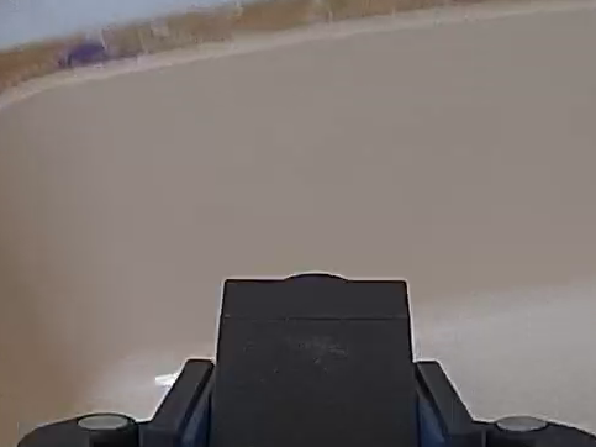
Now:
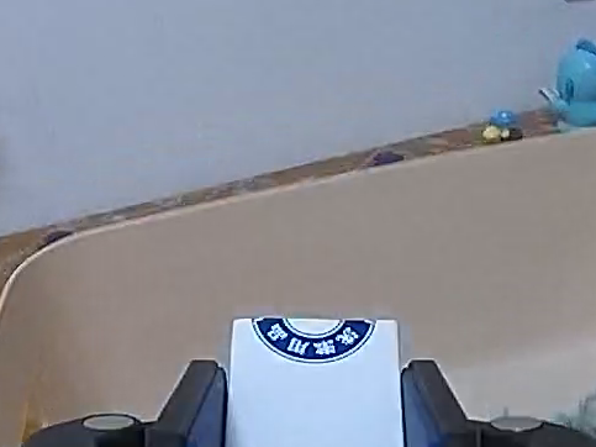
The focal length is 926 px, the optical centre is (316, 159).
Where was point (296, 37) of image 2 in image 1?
out of view
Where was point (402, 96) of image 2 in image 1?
out of view
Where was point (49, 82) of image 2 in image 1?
out of view
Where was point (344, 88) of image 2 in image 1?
out of view
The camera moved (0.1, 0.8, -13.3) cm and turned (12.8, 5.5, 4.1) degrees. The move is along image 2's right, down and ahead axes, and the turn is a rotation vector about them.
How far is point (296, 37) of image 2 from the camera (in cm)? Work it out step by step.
Match in image 1: out of view, so can't triangulate
Depth: about 66.2 cm
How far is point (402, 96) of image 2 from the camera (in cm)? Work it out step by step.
Match in image 1: out of view, so can't triangulate
Depth: about 70.7 cm
